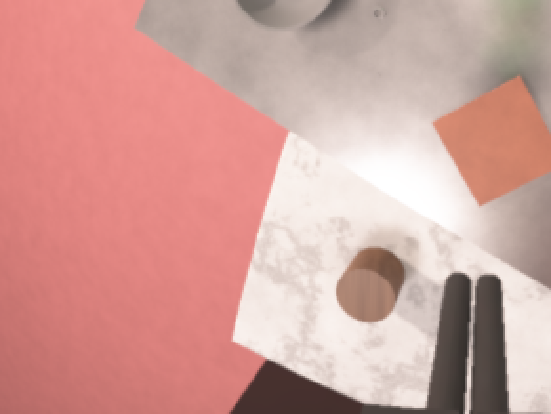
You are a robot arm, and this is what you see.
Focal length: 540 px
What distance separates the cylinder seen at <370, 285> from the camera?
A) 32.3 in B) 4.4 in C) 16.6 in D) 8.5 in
C) 16.6 in

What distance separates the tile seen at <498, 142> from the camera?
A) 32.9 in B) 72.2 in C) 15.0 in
C) 15.0 in

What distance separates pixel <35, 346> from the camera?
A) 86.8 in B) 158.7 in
A) 86.8 in

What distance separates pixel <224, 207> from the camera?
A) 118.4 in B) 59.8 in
B) 59.8 in

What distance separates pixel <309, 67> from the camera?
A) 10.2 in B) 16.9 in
B) 16.9 in

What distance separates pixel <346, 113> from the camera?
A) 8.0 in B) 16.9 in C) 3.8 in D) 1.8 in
B) 16.9 in

